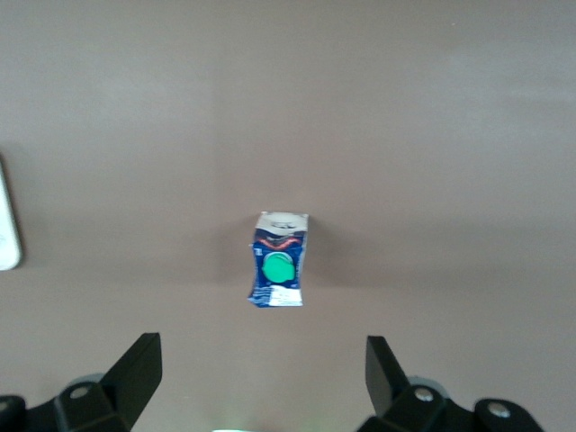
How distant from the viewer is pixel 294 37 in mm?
518

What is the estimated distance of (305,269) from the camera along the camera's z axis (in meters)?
0.60

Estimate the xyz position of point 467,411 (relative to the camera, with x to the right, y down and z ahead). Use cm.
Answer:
(5.3, 5.9, 10.4)

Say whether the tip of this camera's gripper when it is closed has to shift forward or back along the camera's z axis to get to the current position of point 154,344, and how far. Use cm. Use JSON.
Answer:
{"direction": "back", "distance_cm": 2.0}

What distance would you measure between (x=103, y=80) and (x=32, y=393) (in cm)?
61.4

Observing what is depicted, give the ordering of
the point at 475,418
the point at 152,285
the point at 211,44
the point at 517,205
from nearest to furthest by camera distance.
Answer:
the point at 475,418 → the point at 211,44 → the point at 517,205 → the point at 152,285

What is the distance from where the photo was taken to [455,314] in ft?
1.99

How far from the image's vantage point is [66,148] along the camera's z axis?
567 millimetres

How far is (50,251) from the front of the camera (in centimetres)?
60.8

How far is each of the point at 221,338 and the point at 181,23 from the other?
20.74 inches

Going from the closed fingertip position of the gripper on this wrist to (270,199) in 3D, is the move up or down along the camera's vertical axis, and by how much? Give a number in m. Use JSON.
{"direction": "up", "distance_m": 0.089}

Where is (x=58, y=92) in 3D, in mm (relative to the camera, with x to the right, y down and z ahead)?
(-367, -199, 547)

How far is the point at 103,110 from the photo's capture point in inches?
21.70

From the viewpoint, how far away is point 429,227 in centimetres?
57.4

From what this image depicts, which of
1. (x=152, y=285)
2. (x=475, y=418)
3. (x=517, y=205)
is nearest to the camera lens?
(x=475, y=418)

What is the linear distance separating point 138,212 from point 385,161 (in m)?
0.42

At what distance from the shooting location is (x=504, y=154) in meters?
0.54

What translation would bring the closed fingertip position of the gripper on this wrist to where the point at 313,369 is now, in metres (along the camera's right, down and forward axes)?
(0.054, 0.221, 0.477)

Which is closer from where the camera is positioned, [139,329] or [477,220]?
[477,220]

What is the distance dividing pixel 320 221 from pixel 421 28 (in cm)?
32.7

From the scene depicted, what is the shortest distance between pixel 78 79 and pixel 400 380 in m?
0.63

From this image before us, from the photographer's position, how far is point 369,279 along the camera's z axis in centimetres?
59.8

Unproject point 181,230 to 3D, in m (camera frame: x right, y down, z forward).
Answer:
(-0.185, 0.023, 0.591)

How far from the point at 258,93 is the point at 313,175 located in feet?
0.50

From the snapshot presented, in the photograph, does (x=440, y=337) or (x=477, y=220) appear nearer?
(x=477, y=220)

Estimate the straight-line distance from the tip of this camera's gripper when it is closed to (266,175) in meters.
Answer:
0.42
